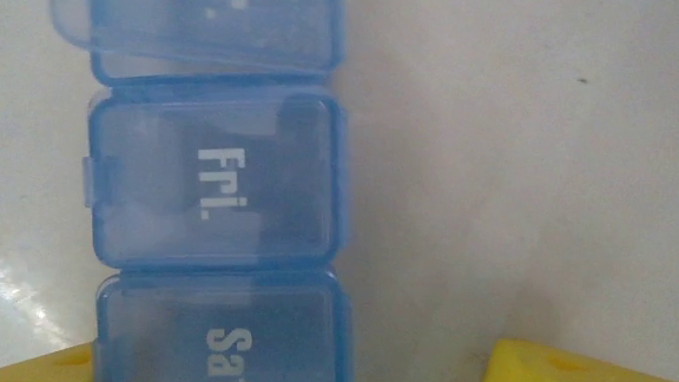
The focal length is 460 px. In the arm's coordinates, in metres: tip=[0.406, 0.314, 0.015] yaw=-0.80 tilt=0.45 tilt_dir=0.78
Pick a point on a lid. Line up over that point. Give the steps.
Lid: pixel (216, 362)
Going straight down, the gripper lands at: (321, 360)
Gap right in the picture ≈ -0.017 m
Gap up in the picture ≈ 0.008 m
Picture right, in the arm's axes = (cos(yaw), sin(yaw)) = (cos(-0.80), sin(-0.80)) = (0.697, -0.717)
Picture up, in the arm's axes = (-sin(yaw), cos(yaw)) = (0.717, 0.697)
Move = gap right · picture right + gap up · picture up = -0.017 · (0.697, -0.717) + 0.008 · (0.717, 0.697) = (-0.006, 0.018) m
New position = tip + move = (0.406, 0.314) + (-0.006, 0.018) = (0.400, 0.332) m
Distance to move = √((-0.006)² + 0.018²) = 0.019 m
Lined up before the move (within 0.02 m)? 0.019 < 0.02, so yes
